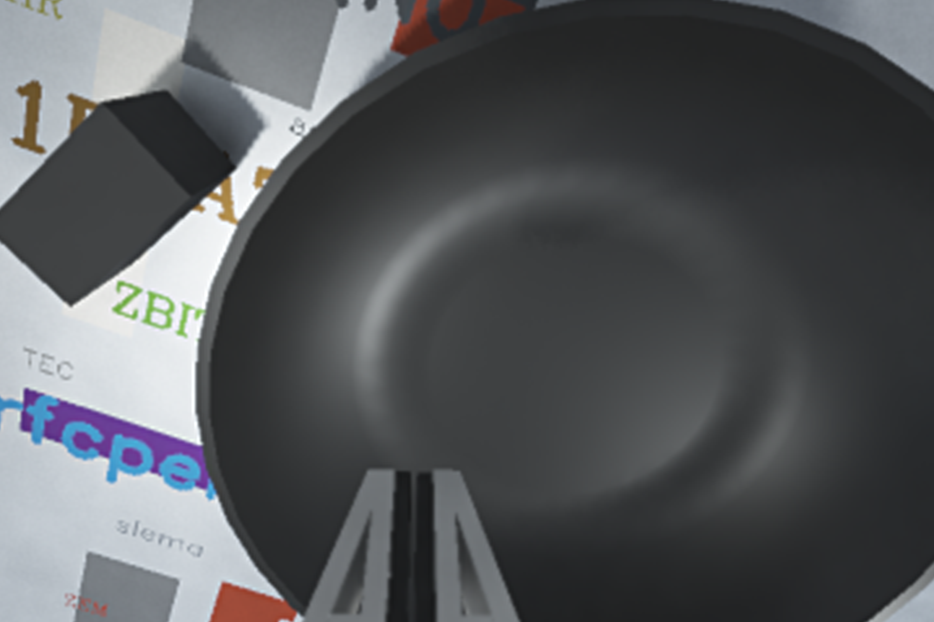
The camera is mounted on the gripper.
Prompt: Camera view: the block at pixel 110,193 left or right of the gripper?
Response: left

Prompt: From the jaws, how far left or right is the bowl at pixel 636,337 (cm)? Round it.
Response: 5 centimetres to the right

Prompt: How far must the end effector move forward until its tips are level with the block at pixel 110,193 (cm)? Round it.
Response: 5 centimetres

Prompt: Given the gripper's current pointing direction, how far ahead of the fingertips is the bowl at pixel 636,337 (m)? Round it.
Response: 0.07 metres

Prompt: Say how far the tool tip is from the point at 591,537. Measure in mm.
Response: 107 millimetres

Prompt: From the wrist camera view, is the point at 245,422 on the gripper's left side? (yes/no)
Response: yes

